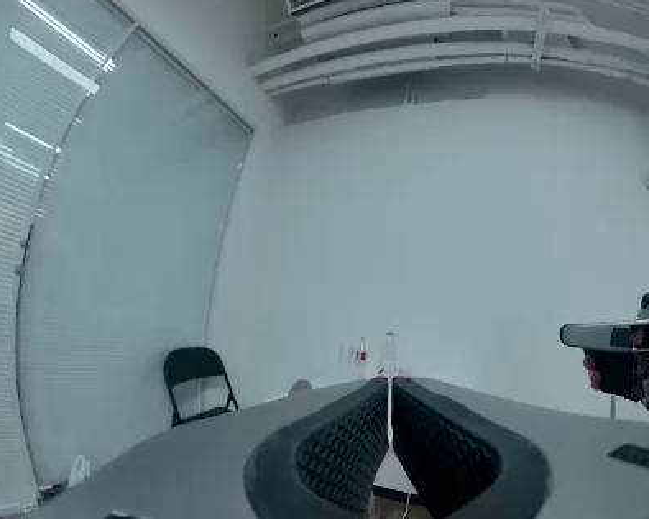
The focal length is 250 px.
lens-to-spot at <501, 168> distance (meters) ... 1.21
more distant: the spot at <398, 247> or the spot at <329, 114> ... spot at <329, 114>
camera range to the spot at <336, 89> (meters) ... 2.06
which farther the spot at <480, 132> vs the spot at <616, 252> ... spot at <480, 132>
